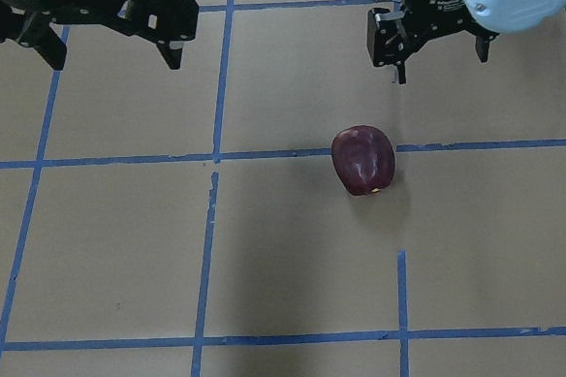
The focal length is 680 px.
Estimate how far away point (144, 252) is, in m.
0.842
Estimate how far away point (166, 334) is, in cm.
80.1
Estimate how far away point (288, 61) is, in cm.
94.8
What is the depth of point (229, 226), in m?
0.854
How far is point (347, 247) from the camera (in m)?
0.832
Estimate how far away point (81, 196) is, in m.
0.880
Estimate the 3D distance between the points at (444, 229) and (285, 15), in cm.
39.5
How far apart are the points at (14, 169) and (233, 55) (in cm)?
32.7
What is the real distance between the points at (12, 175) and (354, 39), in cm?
49.5
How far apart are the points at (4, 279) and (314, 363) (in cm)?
40.5
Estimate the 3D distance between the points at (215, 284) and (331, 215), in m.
0.164
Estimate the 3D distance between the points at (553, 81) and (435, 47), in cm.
16.8
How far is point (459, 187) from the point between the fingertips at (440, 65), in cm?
18.9
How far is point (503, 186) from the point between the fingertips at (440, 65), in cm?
20.4
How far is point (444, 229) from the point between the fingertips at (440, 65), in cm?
21.4
